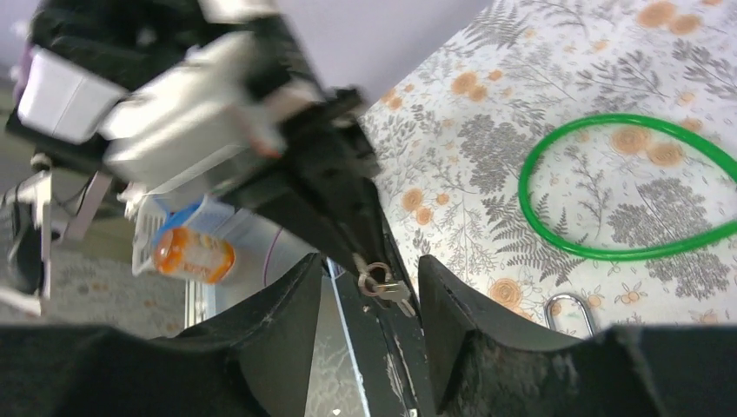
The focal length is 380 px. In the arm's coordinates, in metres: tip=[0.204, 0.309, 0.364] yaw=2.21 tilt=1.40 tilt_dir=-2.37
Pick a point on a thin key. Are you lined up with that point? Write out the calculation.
Thin key: at (395, 293)
Where the gripper would land, going straight down: (575, 352)
Error right in the image: about -0.039 m
Error up in the image: about 0.009 m
Image right, in the arm's axes = (cos(yaw), sin(yaw)) = (cos(2.21), sin(2.21)) = (-0.597, 0.803)
Image up, in the arm's axes = (-sin(yaw), cos(yaw)) = (-0.803, -0.597)
Move = error right * image right + error up * image up = -0.039 * (-0.597, 0.803) + 0.009 * (-0.803, -0.597) = (0.016, -0.037) m
New position = tip + move = (0.204, 0.309) + (0.016, -0.037) = (0.220, 0.272) m
Distance to move = sqrt(0.016^2 + (-0.037)^2) = 0.040 m
Lined up (within 0.02 m)? 0.040 >= 0.02, so no
